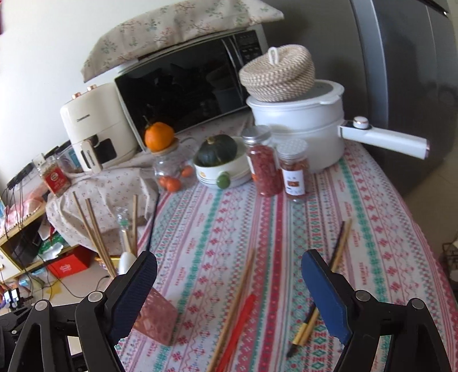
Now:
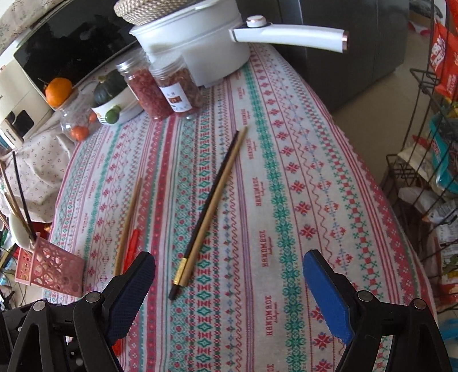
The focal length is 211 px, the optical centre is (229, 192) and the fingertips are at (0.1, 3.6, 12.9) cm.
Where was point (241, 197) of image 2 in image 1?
[351, 277]
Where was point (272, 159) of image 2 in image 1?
[373, 248]
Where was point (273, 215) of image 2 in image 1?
[375, 292]
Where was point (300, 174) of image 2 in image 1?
[393, 261]
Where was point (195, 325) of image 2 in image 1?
out of view
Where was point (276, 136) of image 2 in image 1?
[374, 229]
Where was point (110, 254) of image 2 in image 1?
[216, 312]
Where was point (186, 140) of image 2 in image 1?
[298, 222]
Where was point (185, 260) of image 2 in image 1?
[305, 325]
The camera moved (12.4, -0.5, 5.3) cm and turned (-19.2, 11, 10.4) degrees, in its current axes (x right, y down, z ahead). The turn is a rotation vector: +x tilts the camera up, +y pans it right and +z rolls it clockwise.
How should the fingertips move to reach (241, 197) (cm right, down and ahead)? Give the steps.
Match in image 1: (351, 277)
Lens distortion: too large to triangulate
Estimated depth ≈ 25.7 cm
Right of the camera = (x - centre x) * depth / focal length = (241 - 229) * 25.7 / 211 = 1.5 cm
Down from the camera = (y - centre y) * depth / focal length = (197 - 192) * 25.7 / 211 = 0.6 cm
From the fingertips = (right, down, depth) - fingertips = (1.5, 0.6, 25.7) - (0.1, 3.6, 12.9) = (1.4, -3.0, 12.8) cm
Between the fingers? no
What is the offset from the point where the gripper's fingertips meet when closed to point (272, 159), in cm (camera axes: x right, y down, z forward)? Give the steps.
Match in image 1: (373, 248)
Lens distortion: too large to triangulate
Estimated depth ≈ 27.2 cm
Right of the camera ≈ 5.7 cm
Down from the camera ≈ -4.3 cm
From the fingertips = (right, down, depth) - fingertips = (5.7, -4.3, 27.2) - (0.1, 3.6, 12.9) = (5.6, -7.9, 14.3) cm
Between the fingers? no
